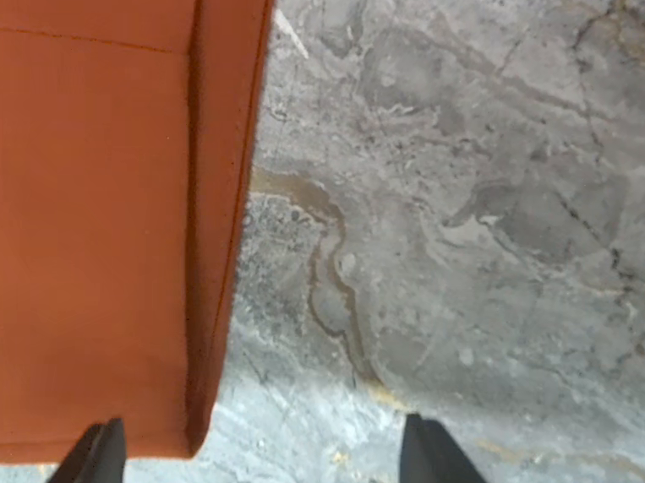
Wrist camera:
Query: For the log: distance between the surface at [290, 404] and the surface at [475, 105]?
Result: 0.077 meters.
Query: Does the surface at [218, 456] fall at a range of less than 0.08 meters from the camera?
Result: No.
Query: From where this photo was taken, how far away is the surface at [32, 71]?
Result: 0.119 meters.
